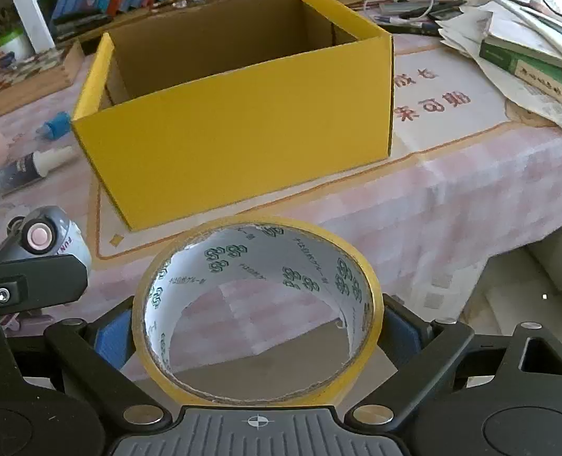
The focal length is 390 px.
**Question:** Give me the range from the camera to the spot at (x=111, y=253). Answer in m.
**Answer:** 0.312 m

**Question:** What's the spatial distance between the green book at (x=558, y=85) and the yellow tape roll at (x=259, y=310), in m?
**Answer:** 0.427 m

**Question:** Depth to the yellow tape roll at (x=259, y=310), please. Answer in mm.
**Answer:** 365 mm

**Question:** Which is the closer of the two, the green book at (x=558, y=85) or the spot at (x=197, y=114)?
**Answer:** the spot at (x=197, y=114)

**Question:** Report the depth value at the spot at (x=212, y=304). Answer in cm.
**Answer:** 33.8 cm

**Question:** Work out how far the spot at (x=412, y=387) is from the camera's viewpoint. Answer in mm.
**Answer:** 65 mm

